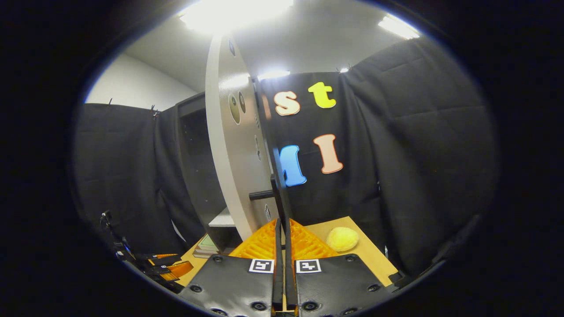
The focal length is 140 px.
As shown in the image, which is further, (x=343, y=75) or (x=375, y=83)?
(x=343, y=75)

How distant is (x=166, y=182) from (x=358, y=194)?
1.414 metres

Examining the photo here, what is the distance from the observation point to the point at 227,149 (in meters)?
0.115

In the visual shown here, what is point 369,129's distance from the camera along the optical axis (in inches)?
32.69

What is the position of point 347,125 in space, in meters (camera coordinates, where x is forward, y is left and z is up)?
(0.941, -0.486, 0.311)

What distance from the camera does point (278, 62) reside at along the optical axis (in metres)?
1.076

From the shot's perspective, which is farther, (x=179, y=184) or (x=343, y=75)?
(x=343, y=75)

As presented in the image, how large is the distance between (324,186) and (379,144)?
0.512 m

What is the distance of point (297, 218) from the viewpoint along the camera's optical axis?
96.3cm

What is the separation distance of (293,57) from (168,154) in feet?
4.775

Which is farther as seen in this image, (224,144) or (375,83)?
(375,83)

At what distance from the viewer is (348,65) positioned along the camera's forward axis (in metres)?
0.972

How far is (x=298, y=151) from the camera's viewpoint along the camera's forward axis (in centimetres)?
96.3

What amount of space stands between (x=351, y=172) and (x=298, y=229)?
0.943 m

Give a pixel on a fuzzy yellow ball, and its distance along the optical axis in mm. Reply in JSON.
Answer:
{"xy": [342, 238], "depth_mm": 554}

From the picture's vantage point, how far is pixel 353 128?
90.8 centimetres

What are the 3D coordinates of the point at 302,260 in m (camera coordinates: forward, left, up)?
(0.064, -0.012, -0.067)

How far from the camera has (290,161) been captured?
94.2 centimetres
